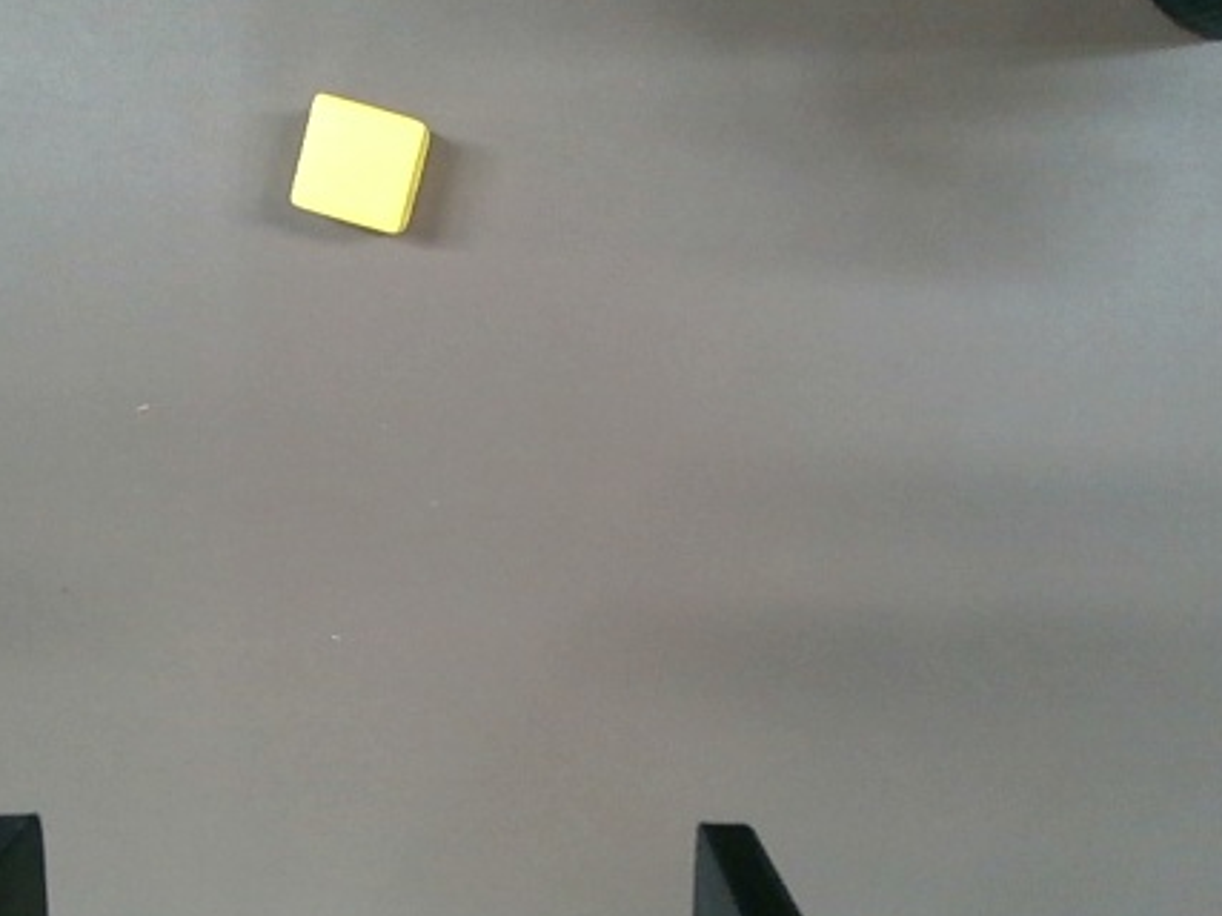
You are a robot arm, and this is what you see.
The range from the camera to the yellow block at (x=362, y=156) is 19 inches.
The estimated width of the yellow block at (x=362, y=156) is 2 inches.
